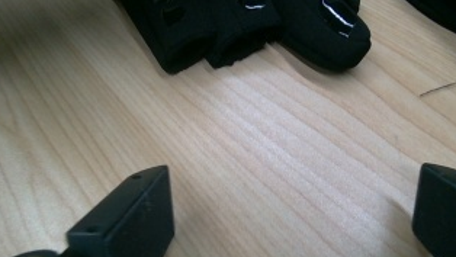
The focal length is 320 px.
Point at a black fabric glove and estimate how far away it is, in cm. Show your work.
Pixel: (246, 16)
Edge pixels: (215, 26), (279, 23)
Size in the image = √((279 − 215)² + (26 − 23)²) = 64 px
True size ≈ 2.6 cm
Depth = focal length × true size / size in the image = 320 × 2.6 / 64 = 13.0 cm
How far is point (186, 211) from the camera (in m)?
0.106
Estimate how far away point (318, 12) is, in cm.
12.8
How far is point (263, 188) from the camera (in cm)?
10.9
